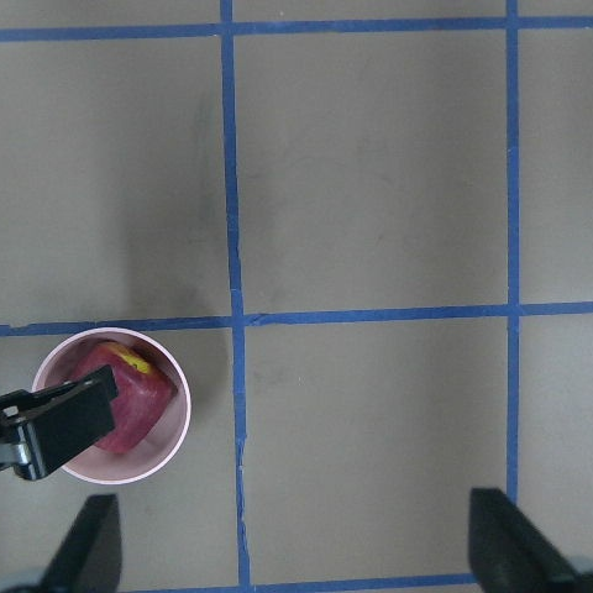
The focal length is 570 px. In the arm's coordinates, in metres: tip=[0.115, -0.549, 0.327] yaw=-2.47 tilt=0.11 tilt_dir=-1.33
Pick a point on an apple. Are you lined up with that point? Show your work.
Apple: at (145, 389)
Where the gripper would land: (250, 363)
Offset right in the image ≈ -0.083 m
Offset up in the image ≈ -0.012 m
Image right, in the arm's axes = (cos(yaw), sin(yaw)) = (cos(-2.47), sin(-2.47)) = (-0.783, -0.622)
Image up, in the arm's axes = (-sin(yaw), cos(yaw)) = (0.622, -0.783)
Move = offset right * image right + offset up * image up = -0.083 * (-0.783, -0.622) + (-0.012) * (0.622, -0.783) = (0.058, 0.061) m
Goal = tip + move = (0.115, -0.549) + (0.058, 0.061) = (0.173, -0.488) m
Distance to move = sqrt(0.058^2 + 0.061^2) = 0.084 m
Lined up (within 0.02 m)? 0.084 >= 0.02, so no
